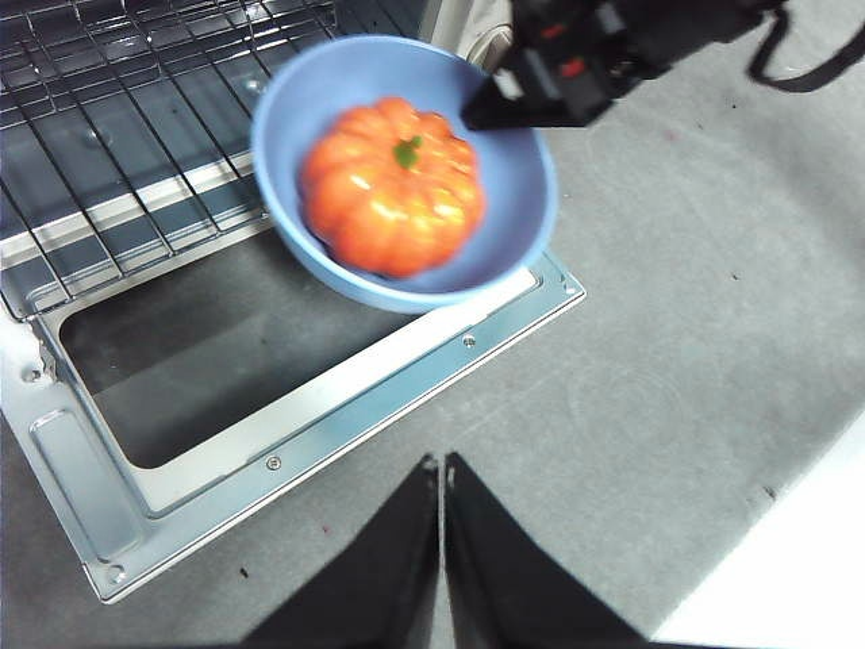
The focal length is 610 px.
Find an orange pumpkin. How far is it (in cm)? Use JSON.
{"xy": [391, 183], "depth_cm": 28.5}
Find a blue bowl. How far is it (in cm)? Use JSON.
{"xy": [323, 96], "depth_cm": 30.8}
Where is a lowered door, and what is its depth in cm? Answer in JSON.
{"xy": [337, 406], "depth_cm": 30.9}
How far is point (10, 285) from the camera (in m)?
0.299
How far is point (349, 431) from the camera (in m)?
0.303
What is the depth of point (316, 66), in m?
0.295
